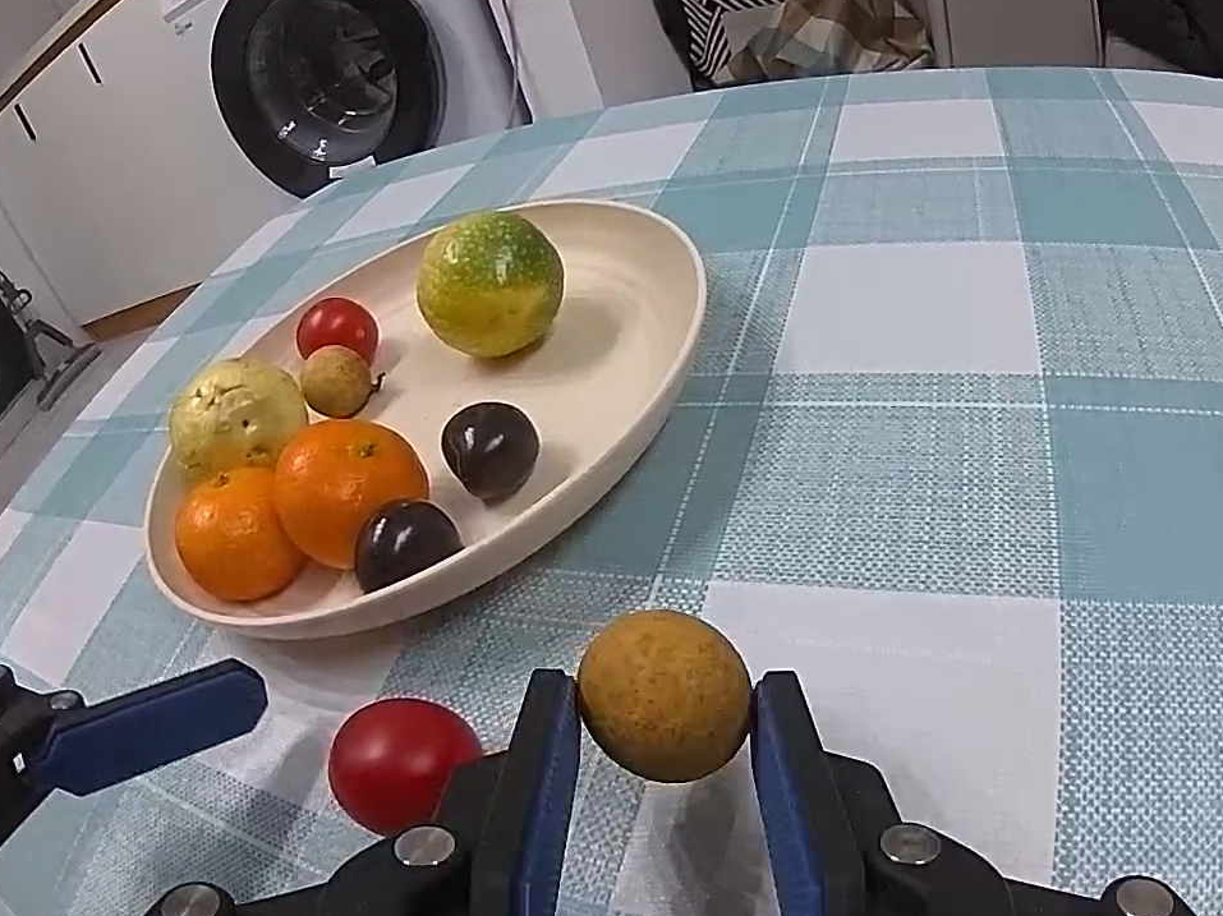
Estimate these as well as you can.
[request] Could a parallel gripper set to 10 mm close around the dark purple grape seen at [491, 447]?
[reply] no
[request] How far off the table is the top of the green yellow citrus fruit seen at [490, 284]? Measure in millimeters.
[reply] 51 mm
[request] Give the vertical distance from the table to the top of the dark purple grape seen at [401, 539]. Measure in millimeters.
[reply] 30 mm
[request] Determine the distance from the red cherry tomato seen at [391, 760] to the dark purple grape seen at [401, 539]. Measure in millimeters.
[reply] 55 mm
